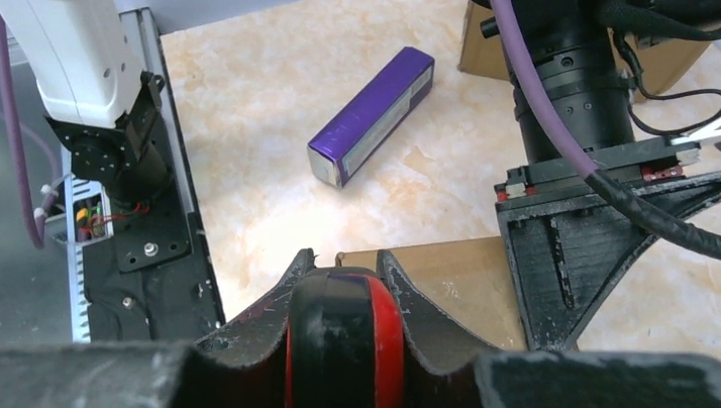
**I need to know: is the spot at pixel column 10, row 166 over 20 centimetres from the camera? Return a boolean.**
True

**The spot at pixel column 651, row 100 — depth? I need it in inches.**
~21.1 inches.

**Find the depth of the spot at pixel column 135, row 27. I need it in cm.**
~60.9 centimetres.

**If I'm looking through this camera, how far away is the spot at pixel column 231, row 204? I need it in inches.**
~18.5 inches.

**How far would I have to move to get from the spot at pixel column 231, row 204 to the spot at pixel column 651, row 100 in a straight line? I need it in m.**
~0.521 metres.

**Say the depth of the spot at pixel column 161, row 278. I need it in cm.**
~42.4 centimetres.

